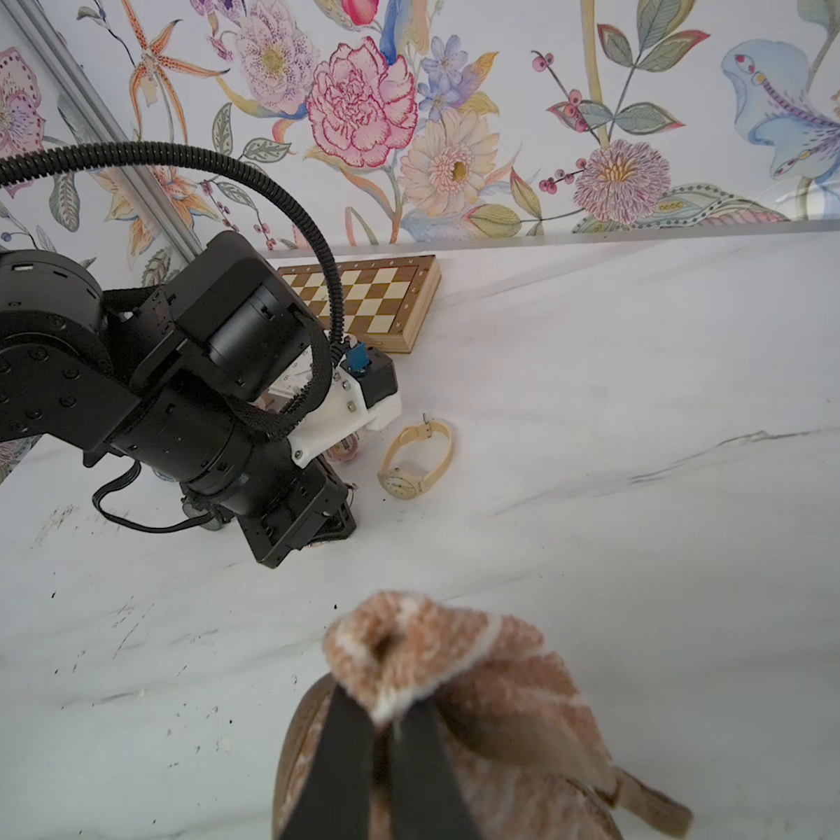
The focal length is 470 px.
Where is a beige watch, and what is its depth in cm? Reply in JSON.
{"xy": [407, 485], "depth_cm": 39.5}
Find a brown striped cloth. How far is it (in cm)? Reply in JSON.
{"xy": [393, 631], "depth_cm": 8.0}
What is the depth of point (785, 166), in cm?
43.3
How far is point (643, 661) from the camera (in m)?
0.274
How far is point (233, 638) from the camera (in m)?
0.379
